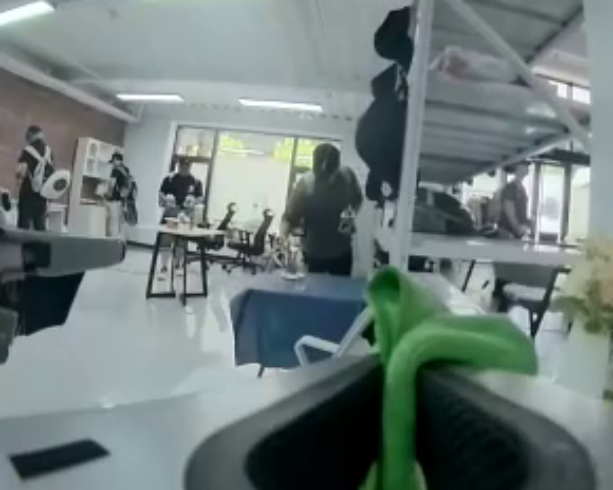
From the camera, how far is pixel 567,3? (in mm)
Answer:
624 mm from the camera.
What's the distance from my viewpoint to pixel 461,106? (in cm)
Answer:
The camera is 80.8 cm from pixel 461,106.
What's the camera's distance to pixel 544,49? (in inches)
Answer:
About 35.0 in.
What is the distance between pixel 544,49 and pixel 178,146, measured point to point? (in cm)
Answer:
That's roughly 521.0 cm.
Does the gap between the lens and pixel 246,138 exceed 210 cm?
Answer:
yes
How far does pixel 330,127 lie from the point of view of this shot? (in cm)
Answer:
It's about 457.1 cm away.
